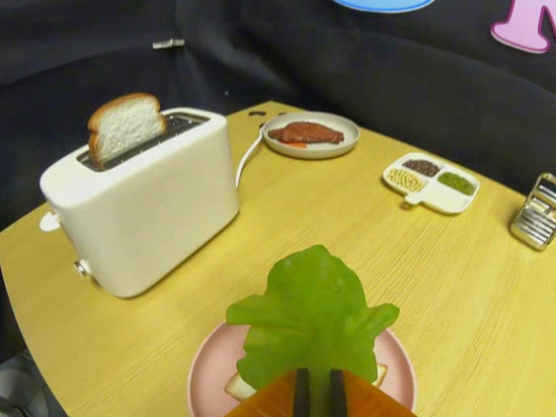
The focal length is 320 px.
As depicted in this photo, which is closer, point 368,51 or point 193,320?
point 193,320

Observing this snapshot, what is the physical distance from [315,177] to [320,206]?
87 millimetres

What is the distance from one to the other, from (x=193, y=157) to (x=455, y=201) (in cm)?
39.2

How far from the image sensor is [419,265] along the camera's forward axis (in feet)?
1.198

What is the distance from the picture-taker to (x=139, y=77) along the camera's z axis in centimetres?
84.5

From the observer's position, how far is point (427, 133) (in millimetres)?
644

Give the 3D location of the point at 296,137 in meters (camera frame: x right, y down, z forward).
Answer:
(0.033, -0.157, 0.611)

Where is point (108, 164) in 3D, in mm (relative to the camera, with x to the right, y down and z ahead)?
(-157, -50, 267)

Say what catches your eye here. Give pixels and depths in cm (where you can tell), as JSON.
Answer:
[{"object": "pink plate", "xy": [205, 369], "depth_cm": 23.2}, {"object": "slice", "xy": [124, 126], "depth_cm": 29.3}, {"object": "greens", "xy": [310, 313]}, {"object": "tabletop", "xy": [523, 343], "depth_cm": 25.2}, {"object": "white toaster", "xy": [143, 200], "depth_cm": 27.9}]

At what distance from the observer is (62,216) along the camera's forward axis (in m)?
0.239

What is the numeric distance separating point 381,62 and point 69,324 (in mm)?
762

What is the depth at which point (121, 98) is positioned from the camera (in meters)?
0.292

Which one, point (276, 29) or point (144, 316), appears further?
point (276, 29)

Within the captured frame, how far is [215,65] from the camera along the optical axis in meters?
0.900

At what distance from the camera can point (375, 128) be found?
2.390 feet

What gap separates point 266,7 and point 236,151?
50.8 centimetres

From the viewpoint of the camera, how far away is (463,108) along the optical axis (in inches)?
21.86
